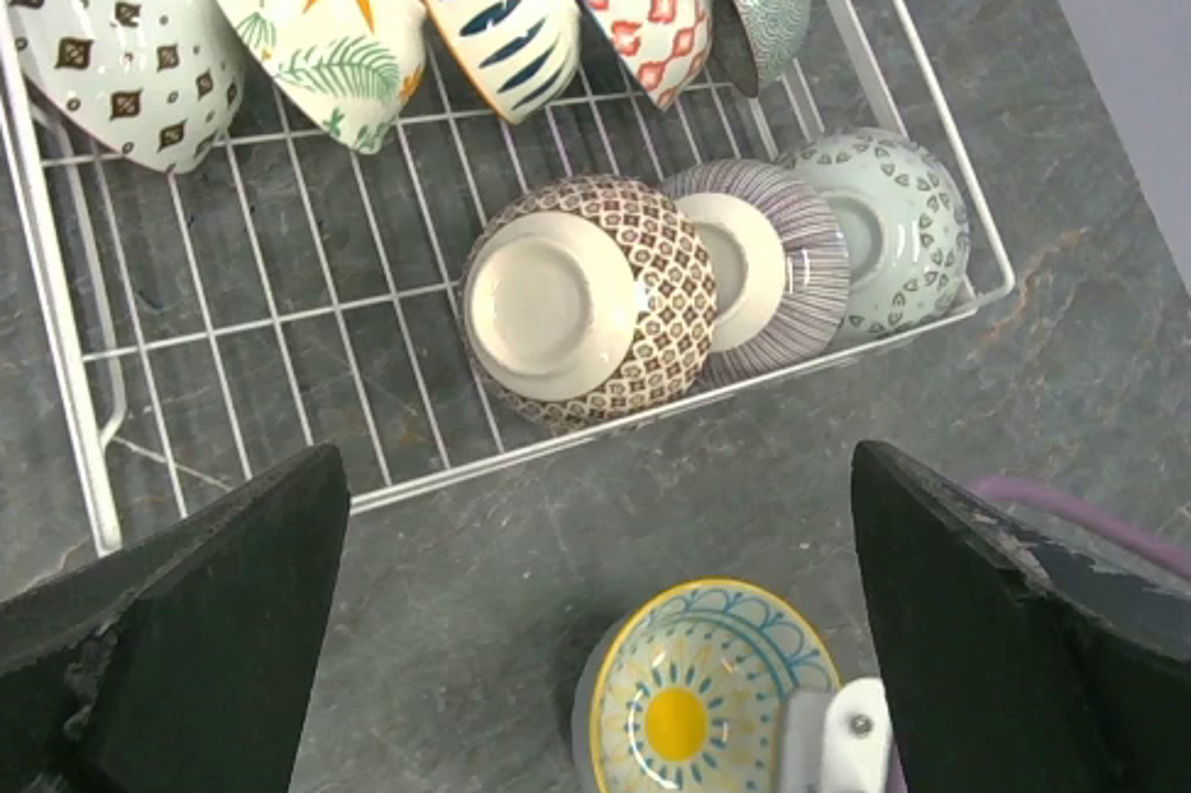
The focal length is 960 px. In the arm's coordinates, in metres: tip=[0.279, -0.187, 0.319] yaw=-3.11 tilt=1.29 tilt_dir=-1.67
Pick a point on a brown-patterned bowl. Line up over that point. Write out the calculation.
Brown-patterned bowl: at (590, 277)
Going straight down, the gripper lands at: (320, 629)
Offset right in the picture ≈ 0.069 m
Offset up in the picture ≈ 0.117 m
Picture right, in the arm's axes = (cos(yaw), sin(yaw)) = (cos(-3.11), sin(-3.11)) = (-1.000, -0.032)
Picture up, in the arm's axes = (-sin(yaw), cos(yaw)) = (0.032, -1.000)
Move = offset right × picture right + offset up × picture up = 0.069 × (-1.000, -0.032) + 0.117 × (0.032, -1.000) = (-0.065, -0.119) m
Goal = tip + move = (0.279, -0.187) + (-0.065, -0.119) = (0.214, -0.306) m
Length of the move = √((-0.065)² + (-0.119)²) = 0.136 m
Lined up before the move (within 0.02 m)? 0.136 ≥ 0.02, so no
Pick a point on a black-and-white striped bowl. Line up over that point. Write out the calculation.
Black-and-white striped bowl: at (808, 316)
Going straight down, the gripper lands at: (320, 629)
Offset right in the picture ≈ 0.179 m
Offset up in the picture ≈ 0.126 m
Picture right, in the arm's axes = (cos(yaw), sin(yaw)) = (cos(-3.11), sin(-3.11)) = (-1.000, -0.032)
Picture up, in the arm's axes = (-sin(yaw), cos(yaw)) = (0.032, -1.000)
Move = offset right × picture right + offset up × picture up = 0.179 × (-1.000, -0.032) + 0.126 × (0.032, -1.000) = (-0.175, -0.132) m
Goal = tip + move = (0.279, -0.187) + (-0.175, -0.132) = (0.104, -0.319) m
Length of the move = √((-0.175)² + (-0.132)²) = 0.219 m
Lined up before the move (within 0.02 m)? 0.219 ≥ 0.02, so no
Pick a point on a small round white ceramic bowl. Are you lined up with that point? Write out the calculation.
Small round white ceramic bowl: at (683, 688)
Going straight down, the gripper lands at: (320, 629)
Offset right in the picture ≈ 0.160 m
Offset up in the picture ≈ -0.024 m
Picture right, in the arm's axes = (cos(yaw), sin(yaw)) = (cos(-3.11), sin(-3.11)) = (-1.000, -0.032)
Picture up, in the arm's axes = (-sin(yaw), cos(yaw)) = (0.032, -1.000)
Move = offset right × picture right + offset up × picture up = 0.160 × (-1.000, -0.032) + (-0.024) × (0.032, -1.000) = (-0.161, 0.019) m
Goal = tip + move = (0.279, -0.187) + (-0.161, 0.019) = (0.118, -0.168) m
Length of the move = √((-0.161)² + 0.019²) = 0.162 m
Lined up (within 0.02 m)? 0.162 ≥ 0.02, so no
